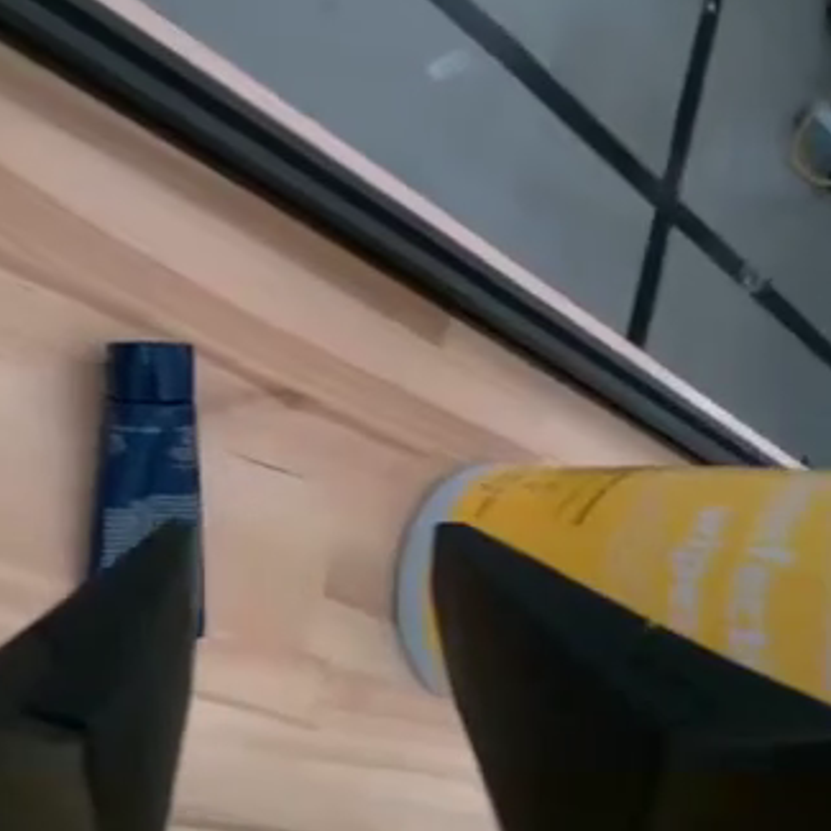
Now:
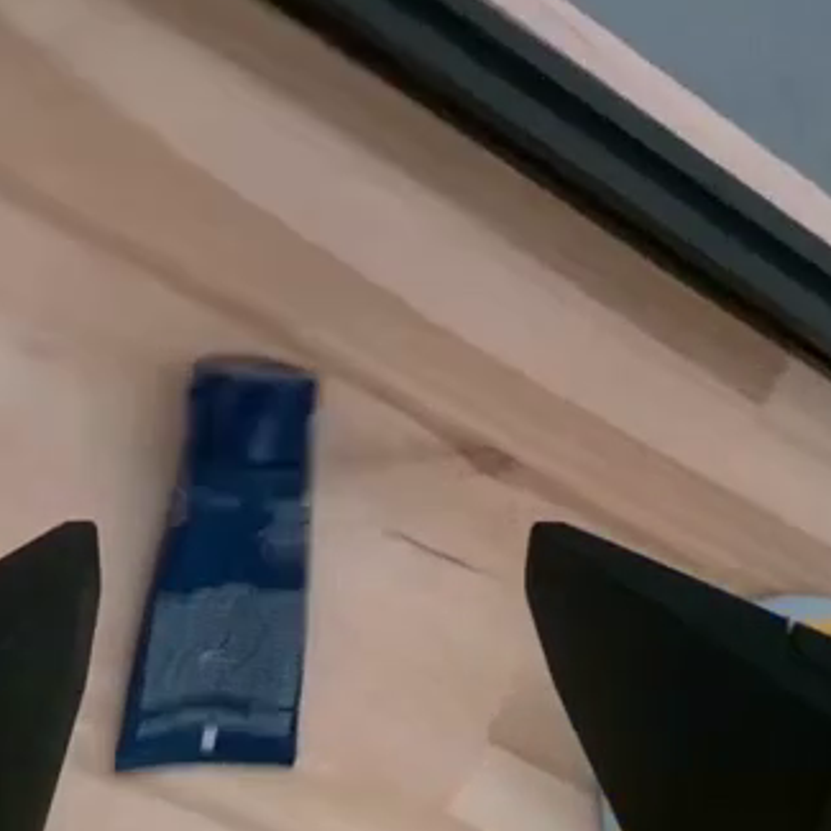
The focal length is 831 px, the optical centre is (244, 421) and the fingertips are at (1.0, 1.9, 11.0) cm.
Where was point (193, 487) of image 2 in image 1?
[121, 425]
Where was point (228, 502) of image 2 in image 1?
[152, 431]
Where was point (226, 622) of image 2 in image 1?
[153, 522]
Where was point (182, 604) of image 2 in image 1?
[123, 514]
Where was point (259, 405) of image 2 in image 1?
[159, 361]
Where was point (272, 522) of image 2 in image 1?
[178, 444]
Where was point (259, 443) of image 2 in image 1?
[163, 388]
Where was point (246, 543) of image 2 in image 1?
[164, 461]
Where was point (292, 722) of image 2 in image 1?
[201, 603]
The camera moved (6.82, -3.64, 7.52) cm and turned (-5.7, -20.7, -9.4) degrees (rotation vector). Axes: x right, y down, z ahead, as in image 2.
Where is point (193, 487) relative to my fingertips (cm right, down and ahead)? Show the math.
Match in image 1: (121, 425)
Lens distortion: small
Corrected for the turn = (121, 425) rotated by (5.7, 20.7, 9.4) degrees = (432, 346)
Parallax in x = 432 - 193 = 239 px
Pixels from centre = 432 - 244 = 188 px
Depth = (focal length × move right - pixels from centre × move ahead) / parallax = (831 × 6.82 - 188 × 7.52) / 239 = (5667.42 - 1413.76) / 239 = 4253.66 / 239 = 17.8 cm
Right of the camera = (x - centre x) × depth / focal length = (193 - 244) × 17.8 / 831 = -1.1 cm
Down from the camera = (y - centre y) × depth / focal length = (487 - 421) × 17.8 / 831 = 1.4 cm
Offset = (right, down, depth) - fingertips = (-1.1, 1.4, 17.8) - (1.0, 1.9, 11.0) = (-2.1, -0.5, 6.8) cm
Between the fingers? no
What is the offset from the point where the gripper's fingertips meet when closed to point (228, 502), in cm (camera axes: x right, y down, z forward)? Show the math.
Match in image 1: (152, 431)
Lens distortion: small
Corrected for the turn = (152, 431) rotated by (5.7, 20.7, 9.4) degrees = (463, 356)
Parallax in x = 463 - 228 = 235 px
Pixels from centre = 463 - 244 = 219 px
Depth = (focal length × move right - pixels from centre × move ahead) / parallax = (831 × 6.82 - 219 × 7.52) / 235 = (5667.42 - 1646.88) / 235 = 4020.54 / 235 = 17.1 cm
Right of the camera = (x - centre x) × depth / focal length = (228 - 244) × 17.1 / 831 = -0.3 cm
Down from the camera = (y - centre y) × depth / focal length = (502 - 421) × 17.1 / 831 = 1.7 cm
Offset = (right, down, depth) - fingertips = (-0.3, 1.7, 17.1) - (1.0, 1.9, 11.0) = (-1.3, -0.2, 6.1) cm
Between the fingers? no
